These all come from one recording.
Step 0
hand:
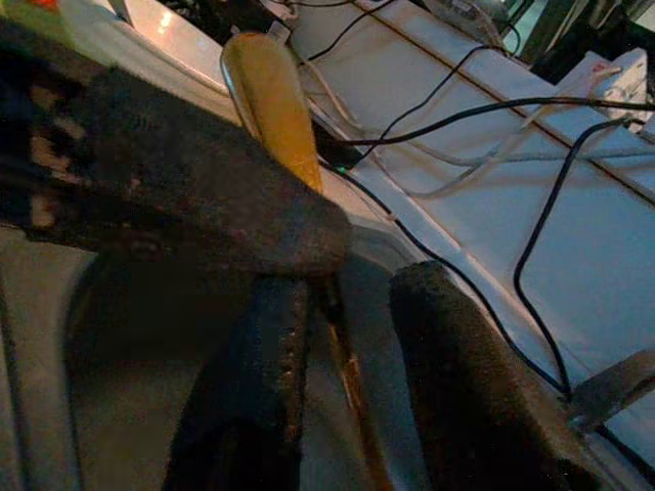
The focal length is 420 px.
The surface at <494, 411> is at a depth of 6 centimeters.
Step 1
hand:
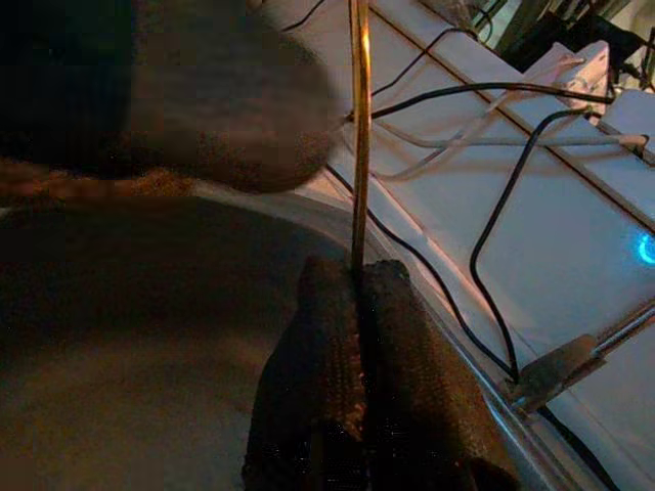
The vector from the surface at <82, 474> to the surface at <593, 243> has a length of 48 centimeters.
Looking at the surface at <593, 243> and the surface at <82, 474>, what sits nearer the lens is the surface at <82, 474>.
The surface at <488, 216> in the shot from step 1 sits 46 centimeters from the camera.
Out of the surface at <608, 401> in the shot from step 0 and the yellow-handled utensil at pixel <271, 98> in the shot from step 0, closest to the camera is the yellow-handled utensil at pixel <271, 98> in the shot from step 0.
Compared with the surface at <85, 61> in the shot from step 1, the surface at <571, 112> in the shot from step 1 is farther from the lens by 31 centimeters.
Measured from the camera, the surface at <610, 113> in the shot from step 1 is 38 centimeters away.
